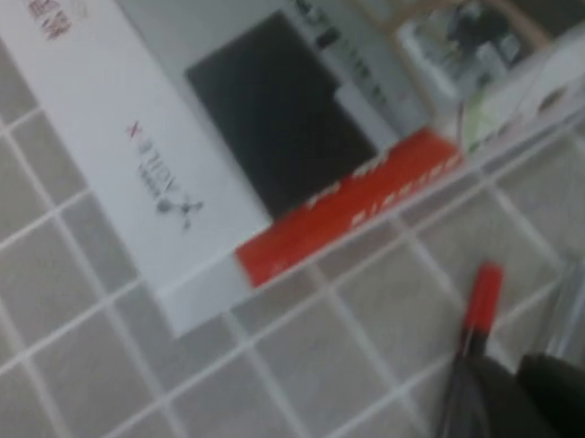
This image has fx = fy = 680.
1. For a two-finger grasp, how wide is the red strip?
21 mm.
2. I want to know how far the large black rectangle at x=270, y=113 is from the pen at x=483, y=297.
113 mm.
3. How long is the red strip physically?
98 mm.
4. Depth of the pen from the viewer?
268 mm.
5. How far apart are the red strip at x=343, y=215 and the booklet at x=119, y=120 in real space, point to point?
104 mm.
